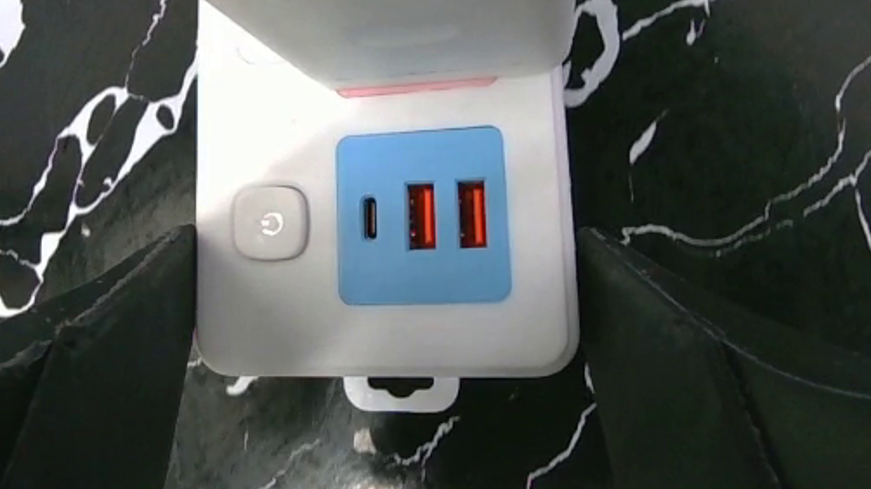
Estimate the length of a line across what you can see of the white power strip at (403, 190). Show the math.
Actual span ≈ 7.5 cm
Edges: (198, 188), (570, 192)
Apparent span = √((570 − 198)² + (192 − 188)²) = 372 px
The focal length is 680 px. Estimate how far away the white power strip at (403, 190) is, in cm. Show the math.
Depth = focal length × actual span ÷ apparent span = 680 × 7.5 ÷ 372 = 13.7 cm
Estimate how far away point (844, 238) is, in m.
0.144
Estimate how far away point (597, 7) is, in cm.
16.2
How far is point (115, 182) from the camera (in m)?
0.182
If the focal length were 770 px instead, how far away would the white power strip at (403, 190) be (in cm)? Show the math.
Depth = focal length × actual span ÷ apparent span = 770 × 7.5 ÷ 372 = 15.5 cm
